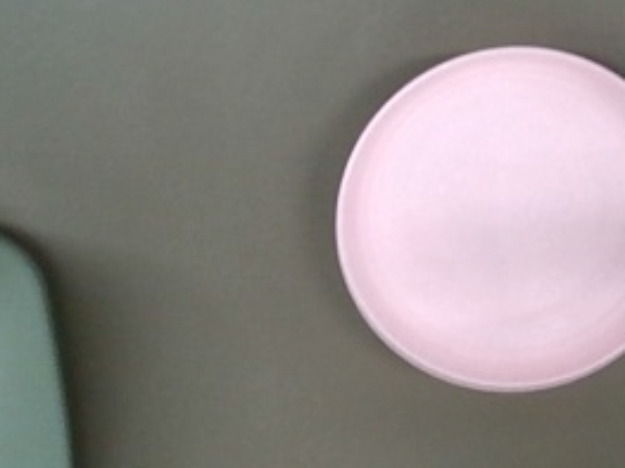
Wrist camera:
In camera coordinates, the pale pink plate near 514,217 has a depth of 51.9 cm.
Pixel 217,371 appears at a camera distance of 56.5 cm.
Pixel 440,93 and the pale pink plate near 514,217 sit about 8.3 cm from each other.
